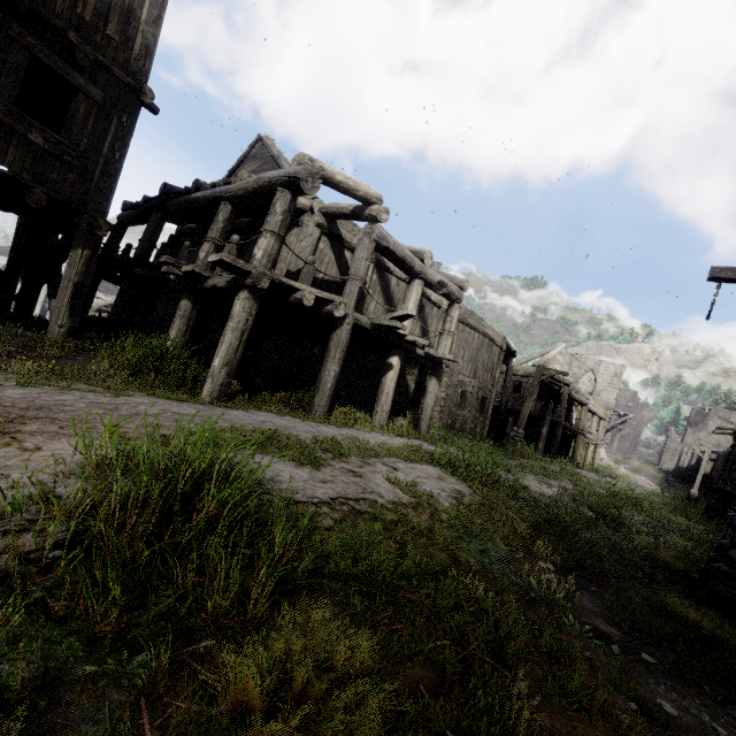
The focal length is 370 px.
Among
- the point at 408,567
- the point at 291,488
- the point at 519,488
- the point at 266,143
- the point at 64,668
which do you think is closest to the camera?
the point at 64,668

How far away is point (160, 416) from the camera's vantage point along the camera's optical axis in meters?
4.29

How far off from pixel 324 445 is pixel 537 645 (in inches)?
133

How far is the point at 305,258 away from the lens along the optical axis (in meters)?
10.0

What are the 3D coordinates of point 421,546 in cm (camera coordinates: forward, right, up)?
(337, 49, -164)

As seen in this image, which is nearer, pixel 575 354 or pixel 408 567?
pixel 408 567

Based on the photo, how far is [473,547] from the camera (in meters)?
3.80

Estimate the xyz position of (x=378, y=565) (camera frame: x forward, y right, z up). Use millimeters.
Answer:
(2844, 84, -1524)

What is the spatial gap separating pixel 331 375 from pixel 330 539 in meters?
5.63

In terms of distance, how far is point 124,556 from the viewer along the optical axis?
1938mm

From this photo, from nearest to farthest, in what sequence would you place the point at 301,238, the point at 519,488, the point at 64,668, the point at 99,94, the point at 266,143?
1. the point at 64,668
2. the point at 519,488
3. the point at 99,94
4. the point at 301,238
5. the point at 266,143

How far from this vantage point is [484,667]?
2.21 m

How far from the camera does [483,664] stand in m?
2.34

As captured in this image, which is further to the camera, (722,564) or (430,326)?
(430,326)

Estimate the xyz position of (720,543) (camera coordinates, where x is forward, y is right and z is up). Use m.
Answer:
(4.98, 4.77, -2.37)

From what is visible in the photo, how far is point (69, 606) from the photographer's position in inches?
63.0

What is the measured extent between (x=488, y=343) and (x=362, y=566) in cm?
1813

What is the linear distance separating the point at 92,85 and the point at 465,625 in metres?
10.2

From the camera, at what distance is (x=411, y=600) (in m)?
2.76

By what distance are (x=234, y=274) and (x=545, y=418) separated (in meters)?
21.1

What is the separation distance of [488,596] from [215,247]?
856cm

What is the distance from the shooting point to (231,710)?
1581mm

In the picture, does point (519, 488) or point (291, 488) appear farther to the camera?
point (519, 488)
